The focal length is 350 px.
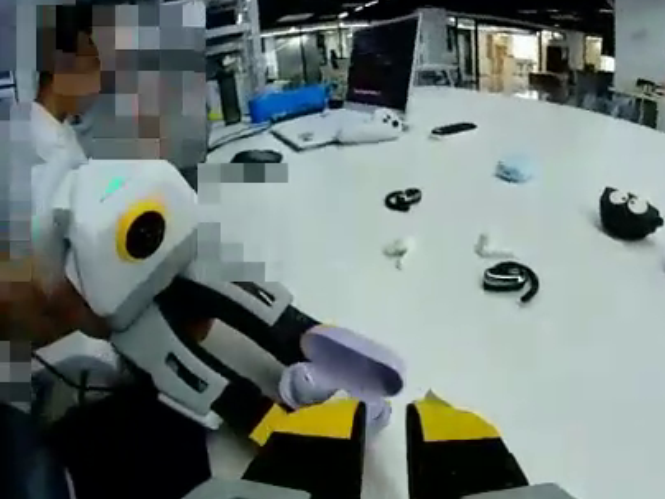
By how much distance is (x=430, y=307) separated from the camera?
231 millimetres

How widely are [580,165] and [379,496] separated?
52.8cm

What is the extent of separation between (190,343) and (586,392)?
210 millimetres

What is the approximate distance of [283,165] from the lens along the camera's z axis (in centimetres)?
58.6

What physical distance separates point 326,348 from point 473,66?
6.20m

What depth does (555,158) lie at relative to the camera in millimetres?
458

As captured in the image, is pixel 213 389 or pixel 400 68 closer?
pixel 213 389

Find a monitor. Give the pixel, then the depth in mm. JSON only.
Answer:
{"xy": [381, 68], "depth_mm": 756}

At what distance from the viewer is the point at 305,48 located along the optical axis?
554.0cm

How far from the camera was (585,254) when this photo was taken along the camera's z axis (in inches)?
9.62

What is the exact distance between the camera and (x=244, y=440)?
0.16 meters

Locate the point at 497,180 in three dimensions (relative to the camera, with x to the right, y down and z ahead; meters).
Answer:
(0.212, -0.090, 0.407)

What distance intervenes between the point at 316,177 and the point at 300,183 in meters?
0.03

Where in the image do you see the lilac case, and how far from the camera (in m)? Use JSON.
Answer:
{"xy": [343, 368], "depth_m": 0.147}

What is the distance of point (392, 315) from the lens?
23.1cm

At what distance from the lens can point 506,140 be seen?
56.4 cm

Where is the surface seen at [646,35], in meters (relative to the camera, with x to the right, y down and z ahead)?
(3.716, -2.691, 2.311)

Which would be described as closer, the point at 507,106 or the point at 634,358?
the point at 634,358

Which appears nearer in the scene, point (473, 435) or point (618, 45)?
point (473, 435)
